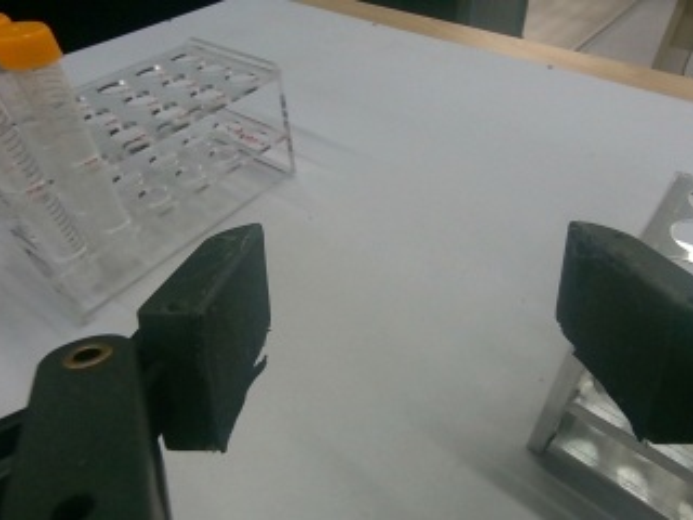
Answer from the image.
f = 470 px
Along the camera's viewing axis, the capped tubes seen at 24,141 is 20 cm out.
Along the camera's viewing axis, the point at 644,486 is 16 cm out.
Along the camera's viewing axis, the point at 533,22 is 235 cm out.
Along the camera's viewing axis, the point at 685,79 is 43 cm out.
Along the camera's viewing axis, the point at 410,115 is 36 cm out.
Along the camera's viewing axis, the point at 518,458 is 17 cm out.
